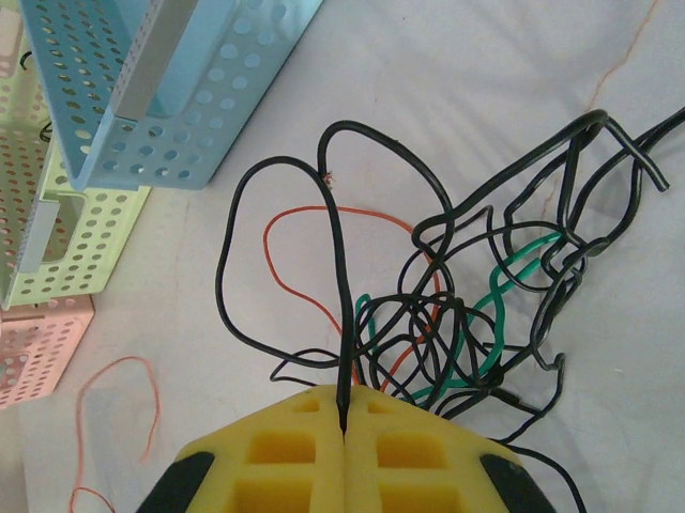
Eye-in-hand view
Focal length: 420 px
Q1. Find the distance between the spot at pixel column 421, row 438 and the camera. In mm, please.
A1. 71 millimeters

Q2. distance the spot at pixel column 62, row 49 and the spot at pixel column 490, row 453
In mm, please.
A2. 382 millimeters

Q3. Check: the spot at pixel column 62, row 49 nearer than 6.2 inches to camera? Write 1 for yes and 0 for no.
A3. 0

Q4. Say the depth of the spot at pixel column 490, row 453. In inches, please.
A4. 2.5 inches

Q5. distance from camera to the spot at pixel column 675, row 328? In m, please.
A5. 0.128 meters

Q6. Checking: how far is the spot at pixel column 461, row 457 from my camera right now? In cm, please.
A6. 6.3 centimeters

